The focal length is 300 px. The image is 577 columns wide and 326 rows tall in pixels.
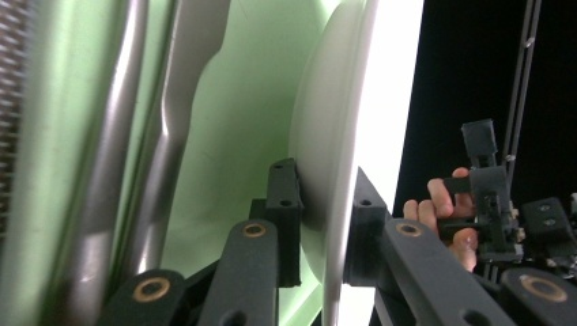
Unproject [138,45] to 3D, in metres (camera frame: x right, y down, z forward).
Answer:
(-0.035, -0.028, 0.069)

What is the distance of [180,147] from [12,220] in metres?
0.042

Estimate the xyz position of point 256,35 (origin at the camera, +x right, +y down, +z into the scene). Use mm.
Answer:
(-14, -54, 124)

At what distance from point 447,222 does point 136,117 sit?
31.6cm

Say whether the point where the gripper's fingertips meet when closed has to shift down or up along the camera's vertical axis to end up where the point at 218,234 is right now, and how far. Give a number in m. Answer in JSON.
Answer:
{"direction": "down", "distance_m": 0.021}

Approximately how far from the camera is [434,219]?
313mm

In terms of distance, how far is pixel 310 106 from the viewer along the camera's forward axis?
3.39 inches

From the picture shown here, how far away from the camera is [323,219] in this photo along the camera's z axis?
8.3 cm

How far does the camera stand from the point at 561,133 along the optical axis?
0.889 meters

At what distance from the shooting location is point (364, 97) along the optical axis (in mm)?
66

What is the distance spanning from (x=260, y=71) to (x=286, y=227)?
0.080m

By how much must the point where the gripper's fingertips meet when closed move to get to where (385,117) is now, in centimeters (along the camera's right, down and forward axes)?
(6.3, -4.1, 10.6)

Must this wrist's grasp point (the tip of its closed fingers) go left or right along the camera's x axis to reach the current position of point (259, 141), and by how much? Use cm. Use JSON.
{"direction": "left", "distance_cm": 2.3}

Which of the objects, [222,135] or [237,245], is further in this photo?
[222,135]

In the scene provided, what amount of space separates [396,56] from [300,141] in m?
0.144

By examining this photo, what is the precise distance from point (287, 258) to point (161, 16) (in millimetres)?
73

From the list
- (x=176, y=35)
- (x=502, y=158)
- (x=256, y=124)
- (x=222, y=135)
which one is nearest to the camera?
(x=176, y=35)

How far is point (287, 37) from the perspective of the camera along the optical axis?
0.153 metres

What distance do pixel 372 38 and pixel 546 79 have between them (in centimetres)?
118.0

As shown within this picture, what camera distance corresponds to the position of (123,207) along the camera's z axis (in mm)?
75

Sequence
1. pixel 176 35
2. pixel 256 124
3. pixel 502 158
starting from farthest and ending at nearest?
pixel 502 158 > pixel 256 124 > pixel 176 35

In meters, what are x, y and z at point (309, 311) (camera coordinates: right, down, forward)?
(0.016, 0.116, 0.229)

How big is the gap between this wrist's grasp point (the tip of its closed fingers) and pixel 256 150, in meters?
0.038

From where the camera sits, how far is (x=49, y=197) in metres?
0.057

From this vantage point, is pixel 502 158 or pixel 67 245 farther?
pixel 502 158

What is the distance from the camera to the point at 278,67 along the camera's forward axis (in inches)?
5.77
